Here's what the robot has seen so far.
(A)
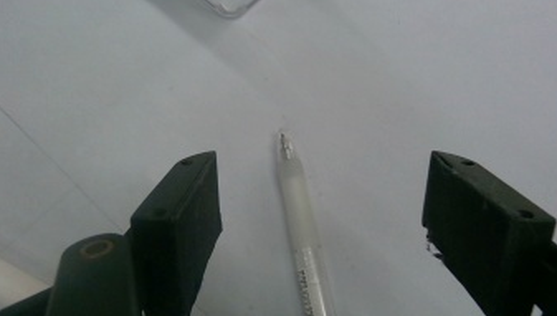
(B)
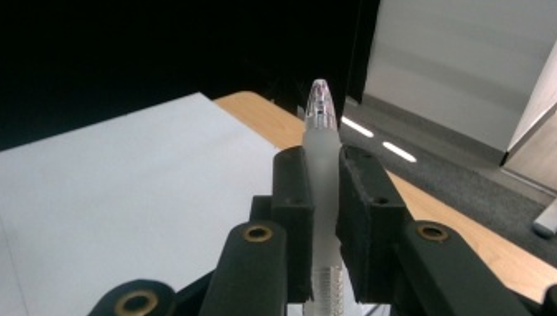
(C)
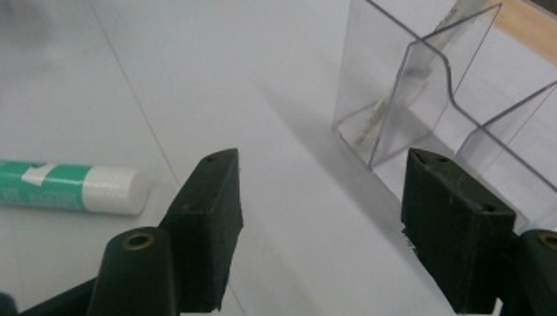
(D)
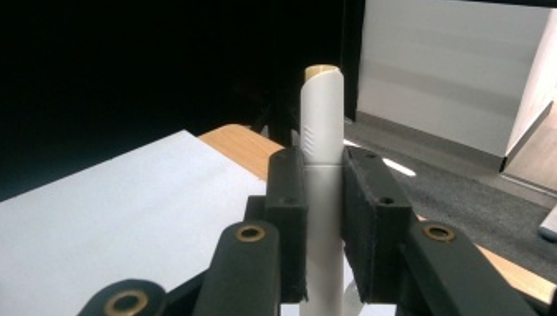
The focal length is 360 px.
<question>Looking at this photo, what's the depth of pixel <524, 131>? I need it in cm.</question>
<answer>158.8</answer>
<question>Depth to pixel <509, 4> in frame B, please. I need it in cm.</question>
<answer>124.4</answer>
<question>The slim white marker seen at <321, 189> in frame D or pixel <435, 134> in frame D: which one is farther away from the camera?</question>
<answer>pixel <435, 134> in frame D</answer>
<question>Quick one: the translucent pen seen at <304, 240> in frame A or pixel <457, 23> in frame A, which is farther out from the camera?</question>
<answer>pixel <457, 23> in frame A</answer>
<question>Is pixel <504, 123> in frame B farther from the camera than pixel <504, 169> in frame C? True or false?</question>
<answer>True</answer>
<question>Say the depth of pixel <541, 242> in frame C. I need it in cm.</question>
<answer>6.4</answer>
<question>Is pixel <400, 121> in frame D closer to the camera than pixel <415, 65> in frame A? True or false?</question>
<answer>False</answer>
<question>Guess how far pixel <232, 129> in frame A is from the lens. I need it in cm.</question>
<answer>17.2</answer>
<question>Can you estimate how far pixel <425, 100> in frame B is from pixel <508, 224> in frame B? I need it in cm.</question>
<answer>65.9</answer>
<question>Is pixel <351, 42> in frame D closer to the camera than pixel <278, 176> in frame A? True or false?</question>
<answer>False</answer>
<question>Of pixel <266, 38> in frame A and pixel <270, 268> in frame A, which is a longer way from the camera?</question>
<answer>pixel <266, 38> in frame A</answer>
